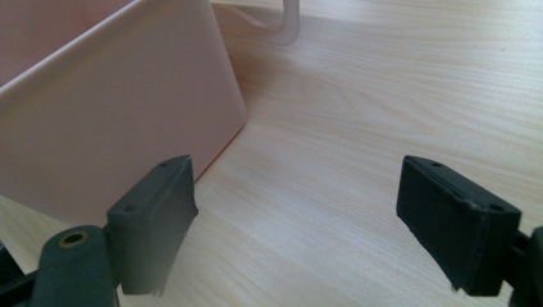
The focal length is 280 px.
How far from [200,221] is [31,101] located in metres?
0.126

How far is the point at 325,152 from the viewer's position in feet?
0.717

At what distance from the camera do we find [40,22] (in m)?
0.263

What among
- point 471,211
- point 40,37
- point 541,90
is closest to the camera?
point 471,211

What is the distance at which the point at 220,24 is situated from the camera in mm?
338

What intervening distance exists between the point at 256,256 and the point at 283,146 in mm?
90

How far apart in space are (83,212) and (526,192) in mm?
264

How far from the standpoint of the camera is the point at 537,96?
20.8 centimetres

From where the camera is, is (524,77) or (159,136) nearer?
(159,136)

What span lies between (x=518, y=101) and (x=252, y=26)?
0.255m

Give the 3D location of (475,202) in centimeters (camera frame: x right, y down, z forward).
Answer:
(5.1, 1.2, 6.8)

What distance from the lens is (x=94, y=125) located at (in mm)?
143

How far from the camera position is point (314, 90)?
261 millimetres

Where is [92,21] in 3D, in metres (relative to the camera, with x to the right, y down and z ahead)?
(-0.188, -0.140, 0.292)

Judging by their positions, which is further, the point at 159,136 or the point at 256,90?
the point at 256,90

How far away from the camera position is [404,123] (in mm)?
219

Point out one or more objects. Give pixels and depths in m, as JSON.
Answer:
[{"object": "box wall", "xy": [115, 115], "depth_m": 0.150}]

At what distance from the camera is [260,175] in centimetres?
21.9
